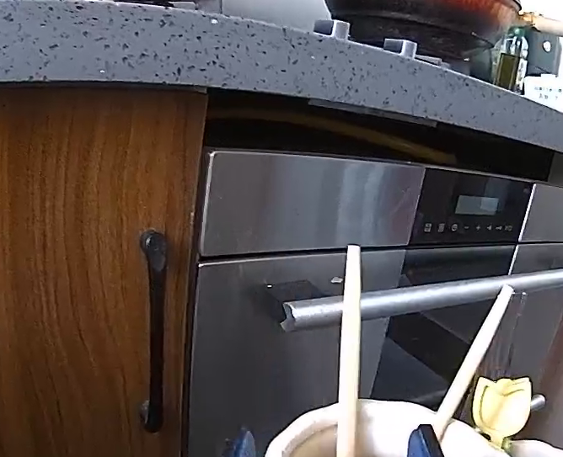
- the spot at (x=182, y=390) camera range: 37 cm
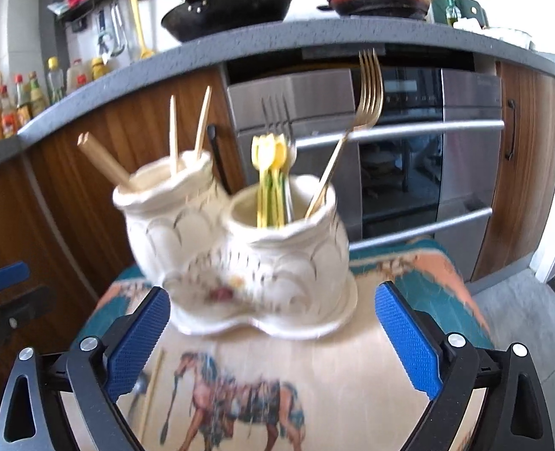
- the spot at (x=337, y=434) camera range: 13 cm
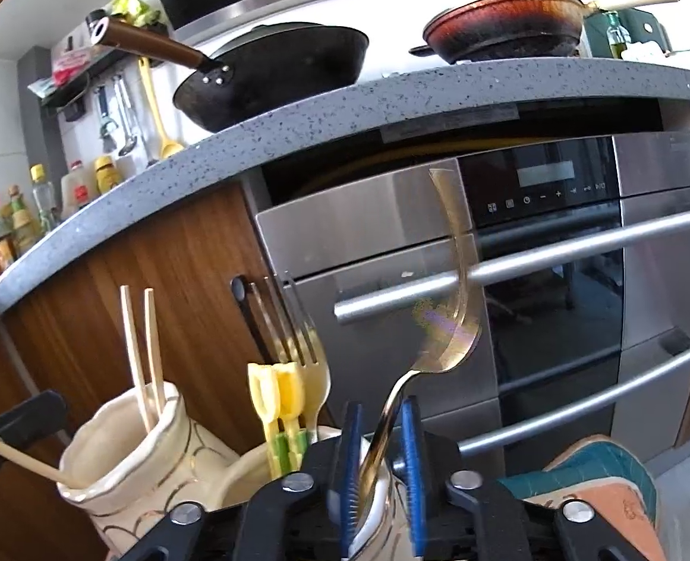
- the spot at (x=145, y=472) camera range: 11 cm
